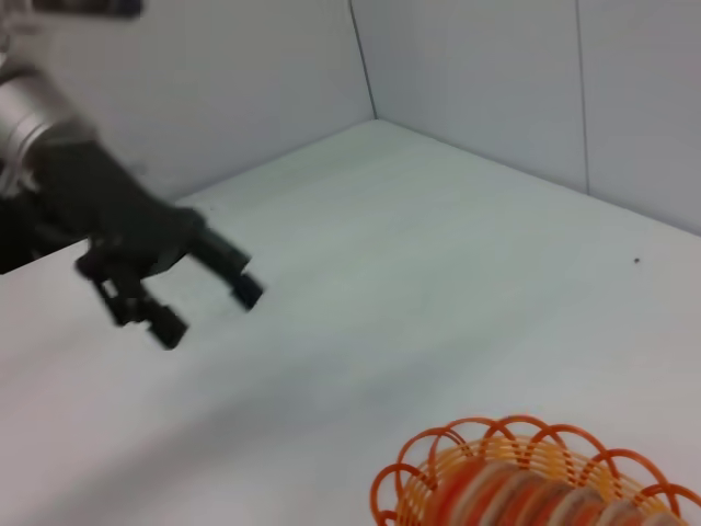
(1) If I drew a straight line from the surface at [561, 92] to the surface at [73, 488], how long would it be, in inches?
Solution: roughly 21.1 in
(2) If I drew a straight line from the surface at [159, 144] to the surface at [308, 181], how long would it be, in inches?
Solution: roughly 8.4 in
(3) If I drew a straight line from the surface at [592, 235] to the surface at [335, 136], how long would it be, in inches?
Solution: roughly 19.9 in
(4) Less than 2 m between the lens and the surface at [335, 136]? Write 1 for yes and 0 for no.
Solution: 1
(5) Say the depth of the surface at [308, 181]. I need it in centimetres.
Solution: I'd say 87.7 cm.
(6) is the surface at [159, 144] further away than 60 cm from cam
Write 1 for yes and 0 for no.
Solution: 1
